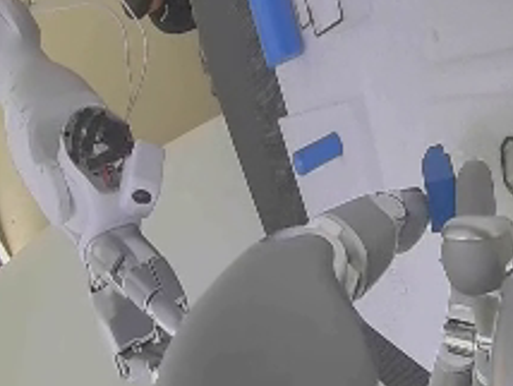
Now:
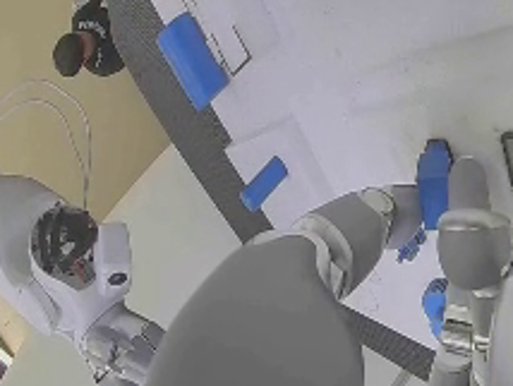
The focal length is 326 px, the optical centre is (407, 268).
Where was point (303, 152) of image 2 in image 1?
[364, 132]
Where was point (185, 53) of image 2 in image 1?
[270, 8]
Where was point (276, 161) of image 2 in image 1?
[333, 137]
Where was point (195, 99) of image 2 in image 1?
[269, 54]
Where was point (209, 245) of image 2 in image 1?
[230, 228]
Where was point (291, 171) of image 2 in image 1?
[346, 149]
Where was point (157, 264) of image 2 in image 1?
[175, 227]
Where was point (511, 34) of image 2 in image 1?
out of view
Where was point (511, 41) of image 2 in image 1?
out of view
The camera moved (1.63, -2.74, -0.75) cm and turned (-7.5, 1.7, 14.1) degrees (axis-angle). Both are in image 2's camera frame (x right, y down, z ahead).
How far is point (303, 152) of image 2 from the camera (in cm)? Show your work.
Same point in image 1: (364, 132)
Lens distortion: too large to triangulate
Depth: about 21.2 cm
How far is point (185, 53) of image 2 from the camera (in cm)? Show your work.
Same point in image 1: (270, 8)
Lens distortion: too large to triangulate
Depth: about 18.9 cm
